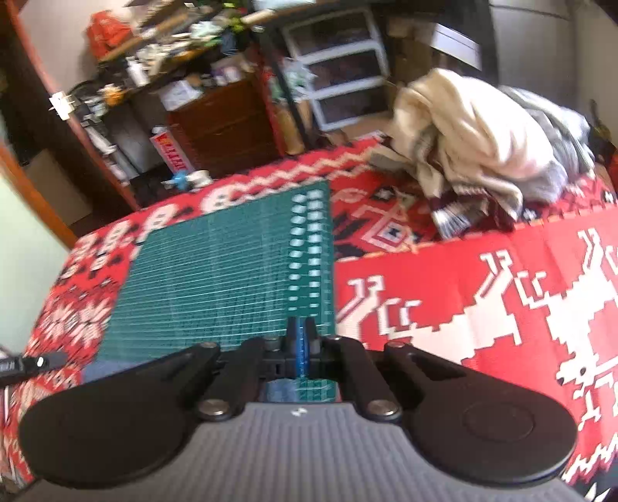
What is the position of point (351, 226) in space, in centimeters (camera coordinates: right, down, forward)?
(5.4, -2.8, 28.3)

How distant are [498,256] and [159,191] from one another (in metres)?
2.120

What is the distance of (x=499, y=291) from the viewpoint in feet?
0.592

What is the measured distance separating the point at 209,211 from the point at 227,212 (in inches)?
1.81

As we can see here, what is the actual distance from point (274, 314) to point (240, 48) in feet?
4.344

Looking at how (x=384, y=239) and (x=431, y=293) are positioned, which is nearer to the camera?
(x=431, y=293)

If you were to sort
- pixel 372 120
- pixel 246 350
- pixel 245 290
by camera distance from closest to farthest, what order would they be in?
pixel 246 350
pixel 245 290
pixel 372 120

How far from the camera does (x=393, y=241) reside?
9.90 inches

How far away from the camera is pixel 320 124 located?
5.056 feet

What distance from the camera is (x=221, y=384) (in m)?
0.064

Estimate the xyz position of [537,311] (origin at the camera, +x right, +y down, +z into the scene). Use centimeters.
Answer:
(18.0, 4.3, 15.5)

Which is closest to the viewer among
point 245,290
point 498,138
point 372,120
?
point 498,138

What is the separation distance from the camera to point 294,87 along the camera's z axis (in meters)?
1.241

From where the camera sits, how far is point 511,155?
18.1 centimetres

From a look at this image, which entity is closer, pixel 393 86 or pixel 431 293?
pixel 431 293

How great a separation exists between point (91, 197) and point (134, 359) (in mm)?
2526

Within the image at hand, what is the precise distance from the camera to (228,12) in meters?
0.995

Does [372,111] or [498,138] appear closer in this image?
[498,138]

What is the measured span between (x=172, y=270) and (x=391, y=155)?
0.297m

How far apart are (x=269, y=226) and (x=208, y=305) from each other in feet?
0.370

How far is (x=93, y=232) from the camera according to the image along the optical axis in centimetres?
55.9

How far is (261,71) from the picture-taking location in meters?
1.157

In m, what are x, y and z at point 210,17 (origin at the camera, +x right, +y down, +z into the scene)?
(-0.458, -1.240, 1.065)
